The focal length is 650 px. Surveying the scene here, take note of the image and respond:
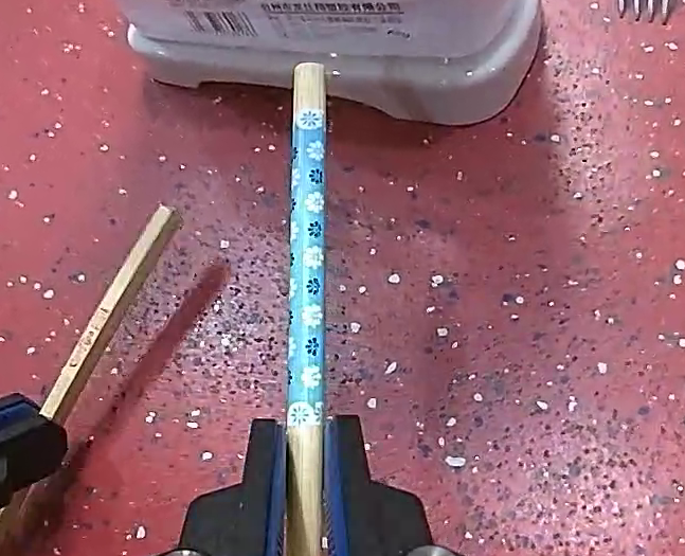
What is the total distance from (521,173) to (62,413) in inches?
6.18

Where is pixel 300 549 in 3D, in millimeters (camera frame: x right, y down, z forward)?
(-7, 49, 111)

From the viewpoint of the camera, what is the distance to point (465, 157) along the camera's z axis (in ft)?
0.65

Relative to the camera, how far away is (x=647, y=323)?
16.0 centimetres

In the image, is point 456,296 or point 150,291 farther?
point 150,291

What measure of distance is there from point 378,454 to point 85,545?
0.303 ft

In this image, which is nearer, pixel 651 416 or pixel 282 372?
pixel 651 416

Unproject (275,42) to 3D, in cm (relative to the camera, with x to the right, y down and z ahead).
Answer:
(-2.1, -7.7, 20.3)

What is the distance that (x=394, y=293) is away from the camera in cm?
18.4

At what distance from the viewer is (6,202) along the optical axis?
9.82 inches

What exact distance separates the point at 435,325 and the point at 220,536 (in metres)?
0.10

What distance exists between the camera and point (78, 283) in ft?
0.71

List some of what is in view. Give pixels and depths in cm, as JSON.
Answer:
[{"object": "blue-patterned chopstick", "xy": [309, 231], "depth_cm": 13.6}, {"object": "plain chopstick", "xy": [114, 317], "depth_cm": 18.7}]

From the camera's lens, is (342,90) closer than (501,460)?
No

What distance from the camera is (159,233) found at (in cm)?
19.6

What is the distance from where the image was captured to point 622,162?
0.18 meters

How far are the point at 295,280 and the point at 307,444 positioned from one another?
3.5cm

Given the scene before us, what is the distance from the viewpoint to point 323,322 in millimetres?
132
